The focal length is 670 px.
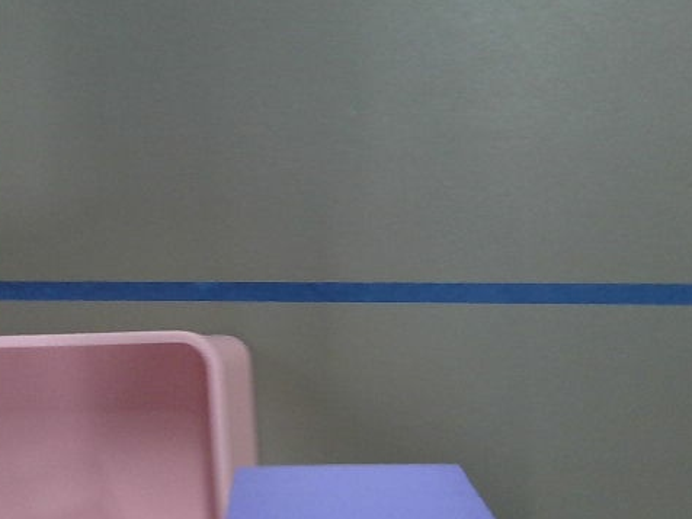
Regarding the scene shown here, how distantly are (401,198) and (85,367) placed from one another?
187 mm

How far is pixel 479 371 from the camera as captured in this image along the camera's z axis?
335 mm

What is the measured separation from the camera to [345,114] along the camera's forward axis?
342 millimetres

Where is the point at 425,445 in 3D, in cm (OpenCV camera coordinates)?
(3.9, 9.3, 33.5)

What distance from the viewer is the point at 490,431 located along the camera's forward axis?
0.334 m

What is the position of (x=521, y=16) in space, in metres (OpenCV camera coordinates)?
(0.085, -0.118, 0.338)

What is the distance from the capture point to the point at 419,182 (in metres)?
0.339

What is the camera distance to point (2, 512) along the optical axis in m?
0.345

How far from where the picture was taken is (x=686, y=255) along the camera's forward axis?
33.0cm

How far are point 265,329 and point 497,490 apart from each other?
0.141 m

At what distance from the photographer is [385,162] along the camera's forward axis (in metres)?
0.340

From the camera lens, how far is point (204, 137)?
347mm

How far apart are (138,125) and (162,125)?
13mm

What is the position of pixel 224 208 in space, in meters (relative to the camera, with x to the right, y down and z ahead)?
(-0.063, -0.026, 0.345)

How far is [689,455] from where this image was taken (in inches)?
12.90

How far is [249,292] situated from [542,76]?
7.09 inches

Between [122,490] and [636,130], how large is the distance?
0.314 metres

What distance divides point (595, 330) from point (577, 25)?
148mm
